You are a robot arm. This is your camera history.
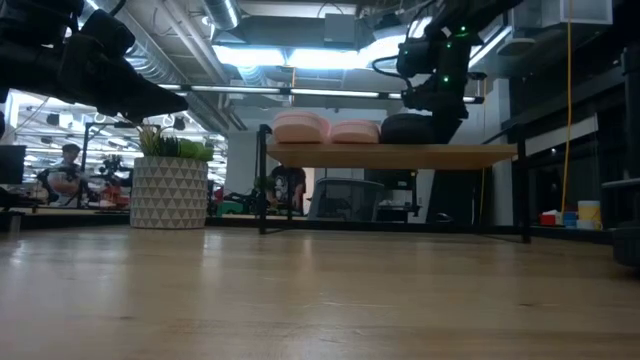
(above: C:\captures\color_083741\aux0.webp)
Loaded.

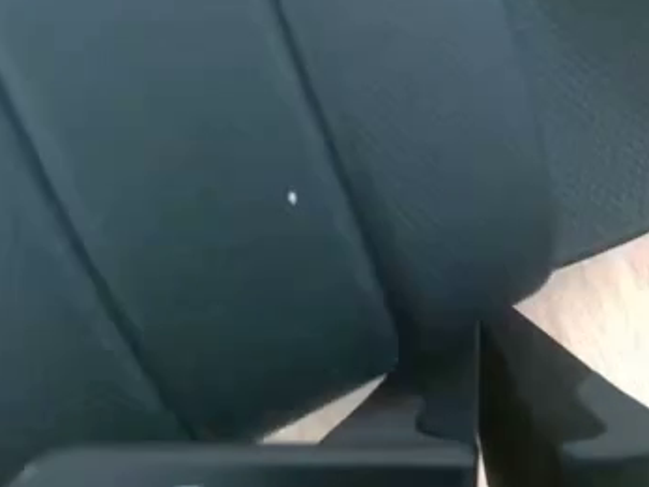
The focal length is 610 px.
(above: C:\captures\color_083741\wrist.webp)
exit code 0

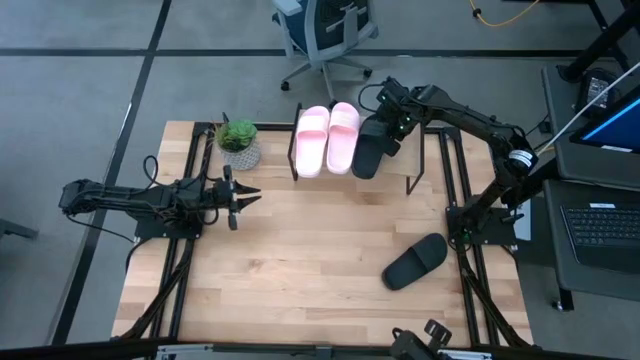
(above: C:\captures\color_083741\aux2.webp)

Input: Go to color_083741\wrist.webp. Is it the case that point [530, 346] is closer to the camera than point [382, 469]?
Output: No
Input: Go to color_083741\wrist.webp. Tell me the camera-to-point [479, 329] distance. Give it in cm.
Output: It's 8.7 cm away.
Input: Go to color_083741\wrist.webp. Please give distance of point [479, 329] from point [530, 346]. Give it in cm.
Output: They're about 0.9 cm apart.
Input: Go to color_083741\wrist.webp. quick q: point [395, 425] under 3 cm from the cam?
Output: No
